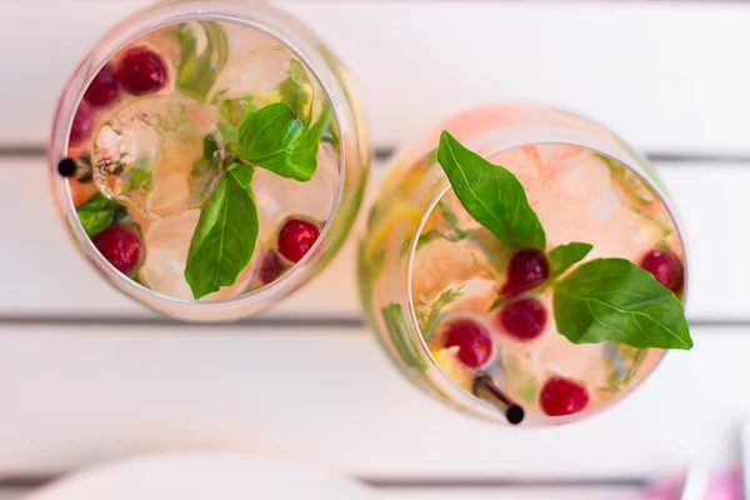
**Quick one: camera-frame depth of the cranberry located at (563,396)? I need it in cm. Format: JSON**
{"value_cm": 33.2}

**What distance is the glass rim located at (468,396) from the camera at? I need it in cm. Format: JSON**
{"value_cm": 32.6}

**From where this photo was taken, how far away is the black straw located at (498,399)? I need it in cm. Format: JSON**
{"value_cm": 32.1}

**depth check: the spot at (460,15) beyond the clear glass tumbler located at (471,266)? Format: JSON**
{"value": true}

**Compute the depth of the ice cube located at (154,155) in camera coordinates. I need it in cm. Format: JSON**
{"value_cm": 32.6}

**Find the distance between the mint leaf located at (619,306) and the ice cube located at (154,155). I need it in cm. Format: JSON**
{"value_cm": 14.2}

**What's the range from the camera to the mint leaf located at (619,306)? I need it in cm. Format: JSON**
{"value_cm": 31.8}

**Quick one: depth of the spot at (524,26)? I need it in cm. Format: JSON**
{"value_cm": 39.3}

